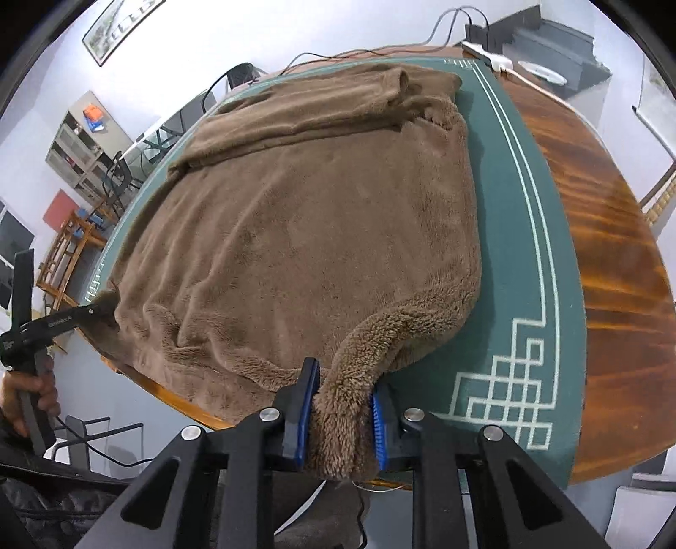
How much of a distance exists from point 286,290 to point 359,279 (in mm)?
51

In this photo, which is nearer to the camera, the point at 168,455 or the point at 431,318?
the point at 168,455

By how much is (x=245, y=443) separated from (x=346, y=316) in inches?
4.15

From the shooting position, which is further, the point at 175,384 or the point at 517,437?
the point at 175,384

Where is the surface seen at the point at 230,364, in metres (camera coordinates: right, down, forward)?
(-0.072, 0.045, 0.157)

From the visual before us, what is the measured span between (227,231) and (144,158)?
316.9 centimetres

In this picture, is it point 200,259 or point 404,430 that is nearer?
point 404,430

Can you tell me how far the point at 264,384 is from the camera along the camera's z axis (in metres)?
0.147

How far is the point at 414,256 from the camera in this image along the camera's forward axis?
163 mm

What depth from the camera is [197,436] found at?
0.199 ft

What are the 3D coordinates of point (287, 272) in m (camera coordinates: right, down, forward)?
(-0.038, -0.017, 0.184)

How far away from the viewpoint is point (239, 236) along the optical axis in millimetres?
214

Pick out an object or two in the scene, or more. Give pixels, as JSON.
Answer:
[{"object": "white power strip", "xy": [486, 57]}]

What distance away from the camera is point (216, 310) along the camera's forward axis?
0.591 feet

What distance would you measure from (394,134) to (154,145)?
263.4 cm

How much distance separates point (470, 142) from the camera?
0.713 feet

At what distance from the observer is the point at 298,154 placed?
0.255 meters

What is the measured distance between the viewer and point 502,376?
122 millimetres
